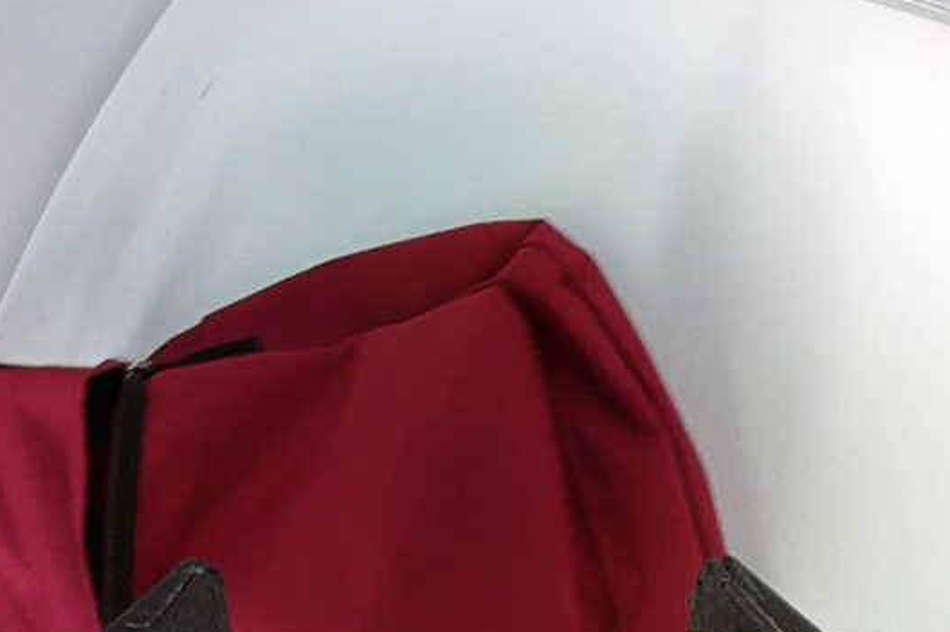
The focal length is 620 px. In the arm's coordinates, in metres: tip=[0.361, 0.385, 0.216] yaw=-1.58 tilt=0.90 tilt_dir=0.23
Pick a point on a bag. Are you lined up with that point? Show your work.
Bag: pixel (316, 418)
Where the gripper would land if lowered vertically: (601, 549)
Gap right in the image ≈ -0.085 m
Gap up in the image ≈ 0.051 m
Image right, in the arm's axes = (cos(yaw), sin(yaw)) = (cos(-1.58), sin(-1.58)) = (-0.009, -1.000)
Image up, in the arm's axes = (-sin(yaw), cos(yaw)) = (1.000, -0.009)
Move = gap right × image right + gap up × image up = -0.085 × (-0.009, -1.000) + 0.051 × (1.000, -0.009) = (0.052, 0.085) m
Target = tip + move = (0.361, 0.385) + (0.052, 0.085) = (0.413, 0.470) m
Distance to move = √(0.052² + 0.085²) = 0.100 m
Lined up (within 0.02 m)? 0.100 ≥ 0.02, so no
